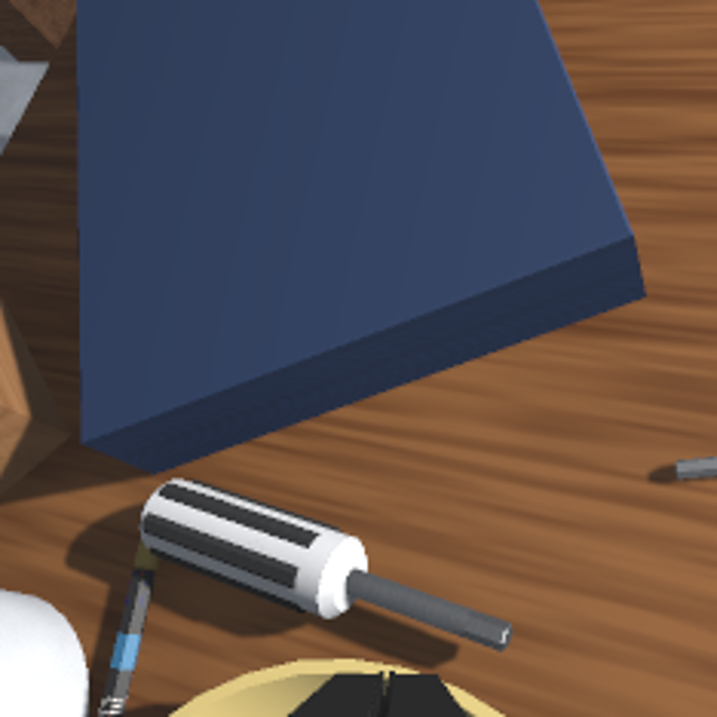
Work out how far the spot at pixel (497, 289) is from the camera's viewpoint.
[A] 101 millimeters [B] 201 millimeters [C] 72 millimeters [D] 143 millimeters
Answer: B
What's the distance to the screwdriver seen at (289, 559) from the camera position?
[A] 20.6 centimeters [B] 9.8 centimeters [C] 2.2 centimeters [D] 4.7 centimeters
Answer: A
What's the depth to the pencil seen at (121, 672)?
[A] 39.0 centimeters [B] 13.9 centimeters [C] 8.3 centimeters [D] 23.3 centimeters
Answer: D
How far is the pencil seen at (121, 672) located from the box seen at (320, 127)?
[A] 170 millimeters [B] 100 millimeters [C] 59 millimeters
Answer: A
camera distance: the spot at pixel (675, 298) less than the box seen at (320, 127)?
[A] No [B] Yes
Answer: B
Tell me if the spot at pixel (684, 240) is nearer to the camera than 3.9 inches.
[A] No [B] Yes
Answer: A
